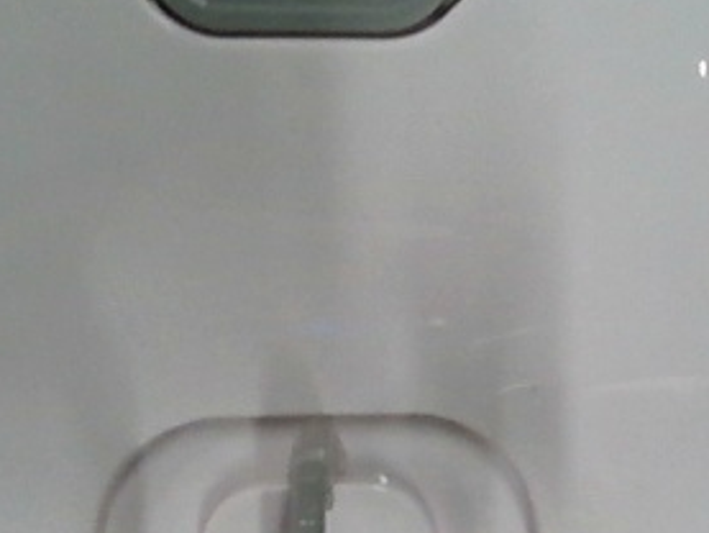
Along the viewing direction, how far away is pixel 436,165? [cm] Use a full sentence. Pixel 436,165 lies at roughly 19.9 cm from the camera.
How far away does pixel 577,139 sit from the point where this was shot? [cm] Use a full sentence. The camera is separated from pixel 577,139 by 19.9 cm.
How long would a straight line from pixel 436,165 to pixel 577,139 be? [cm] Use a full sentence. Measured in 3D, the distance from pixel 436,165 to pixel 577,139 is 2.8 cm.
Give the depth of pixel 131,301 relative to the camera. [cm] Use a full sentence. The camera sees pixel 131,301 at a depth of 19.9 cm.
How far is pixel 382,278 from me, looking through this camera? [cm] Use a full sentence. The distance between the lens and pixel 382,278 is 19.9 cm.
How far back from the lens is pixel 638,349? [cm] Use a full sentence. From the lens, pixel 638,349 is about 19.8 cm away.
